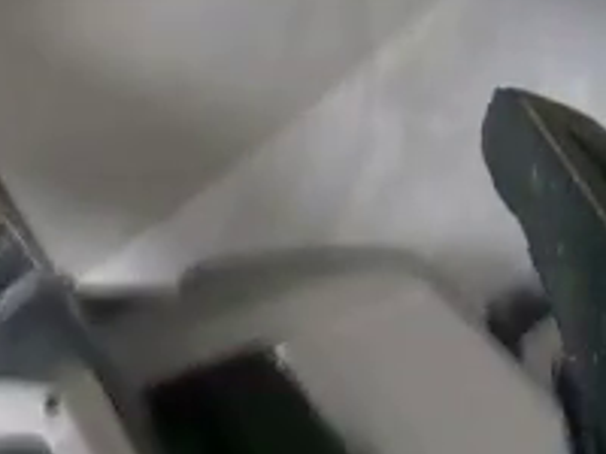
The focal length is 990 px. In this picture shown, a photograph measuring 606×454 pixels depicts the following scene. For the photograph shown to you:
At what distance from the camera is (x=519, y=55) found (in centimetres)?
93.8

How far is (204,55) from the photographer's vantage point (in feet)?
3.145

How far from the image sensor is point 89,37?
2.873 feet

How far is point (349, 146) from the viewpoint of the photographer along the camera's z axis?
0.998 m

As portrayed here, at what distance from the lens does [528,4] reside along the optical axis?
949 mm

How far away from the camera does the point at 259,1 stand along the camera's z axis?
947 millimetres

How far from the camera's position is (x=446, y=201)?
92.9 cm

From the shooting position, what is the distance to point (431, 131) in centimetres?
95.7

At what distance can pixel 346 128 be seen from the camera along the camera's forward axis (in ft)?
3.302
